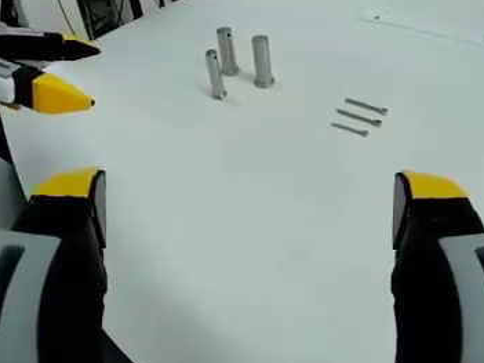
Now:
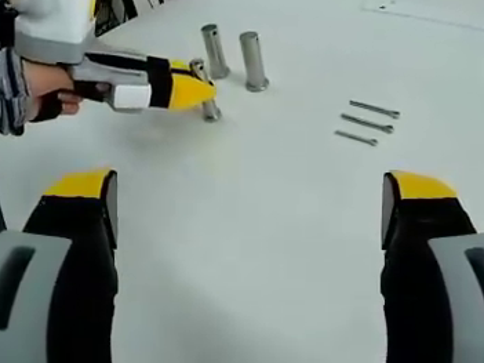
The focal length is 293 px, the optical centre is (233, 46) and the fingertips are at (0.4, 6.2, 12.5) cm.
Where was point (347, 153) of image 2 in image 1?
[341, 143]
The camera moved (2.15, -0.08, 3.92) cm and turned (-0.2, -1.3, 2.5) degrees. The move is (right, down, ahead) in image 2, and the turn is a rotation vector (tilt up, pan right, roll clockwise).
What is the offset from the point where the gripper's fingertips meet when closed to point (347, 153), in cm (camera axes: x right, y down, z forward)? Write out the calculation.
In image 1: (341, 143)
Lens distortion: too large to triangulate
Depth ≈ 21.7 cm
Right of the camera ≈ 9.3 cm
Down from the camera ≈ 8.8 cm
Offset = (right, down, depth) − fingertips = (9.3, 8.8, 21.7) − (0.4, 6.2, 12.5) = (8.9, 2.6, 9.2) cm
Is that point where the fingertips would close? no
